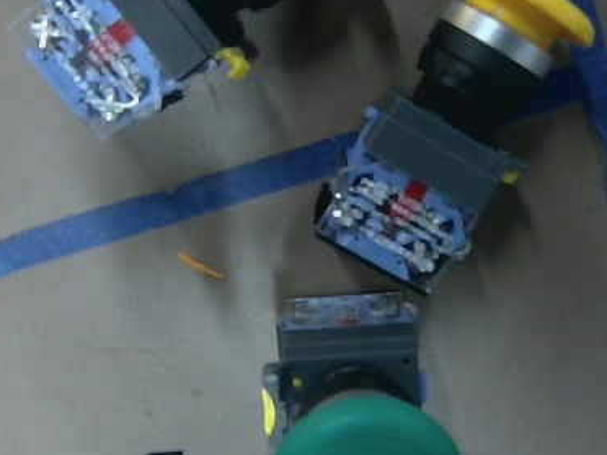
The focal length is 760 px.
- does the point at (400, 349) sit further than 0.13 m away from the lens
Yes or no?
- Yes.
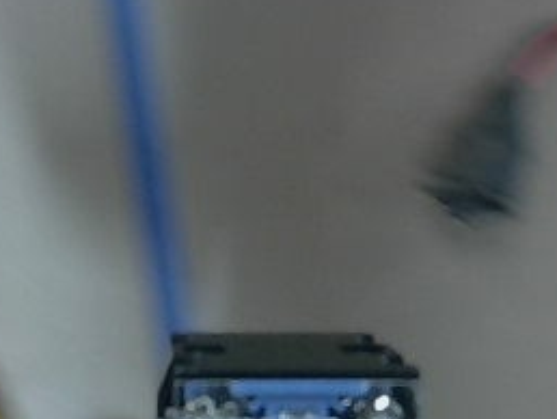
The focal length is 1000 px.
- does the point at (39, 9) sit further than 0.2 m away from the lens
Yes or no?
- Yes.
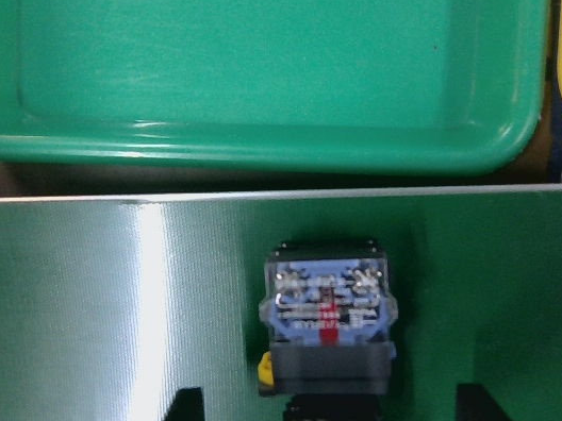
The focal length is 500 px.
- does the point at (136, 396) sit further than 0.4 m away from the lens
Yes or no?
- No.
